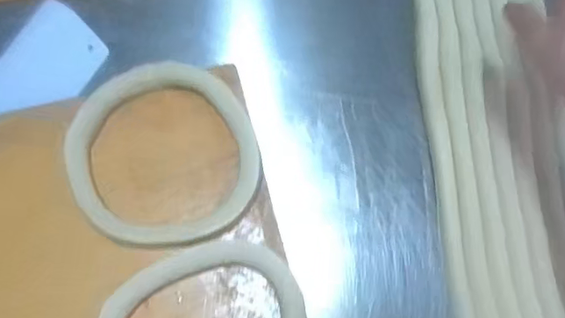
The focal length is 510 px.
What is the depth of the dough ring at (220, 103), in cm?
58.8
